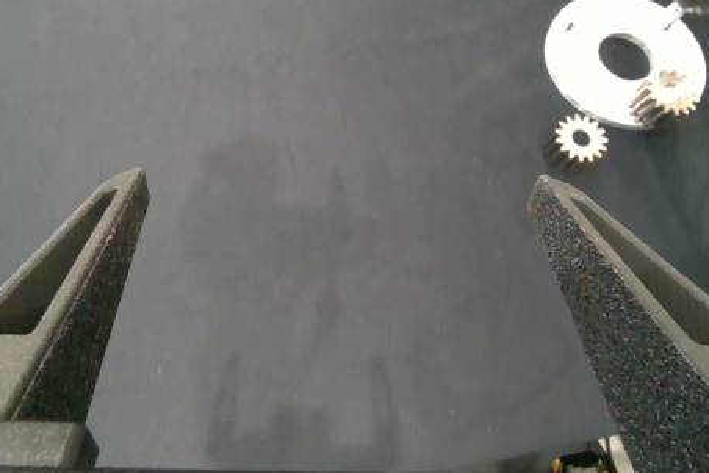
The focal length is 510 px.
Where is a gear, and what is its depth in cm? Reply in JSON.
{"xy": [576, 146], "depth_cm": 40.5}
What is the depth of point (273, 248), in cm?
40.0
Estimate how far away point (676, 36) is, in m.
0.463
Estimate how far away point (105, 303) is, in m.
0.100
